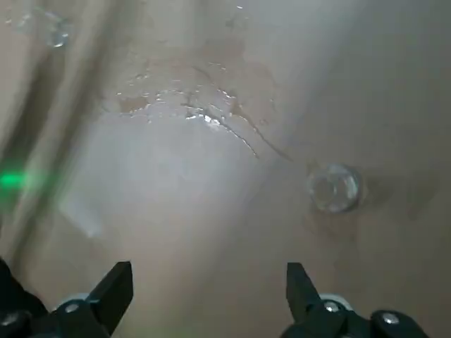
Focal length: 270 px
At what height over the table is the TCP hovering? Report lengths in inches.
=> 15.4 in
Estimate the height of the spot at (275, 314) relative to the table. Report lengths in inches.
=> 0.0 in
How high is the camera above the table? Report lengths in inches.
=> 20.9 in
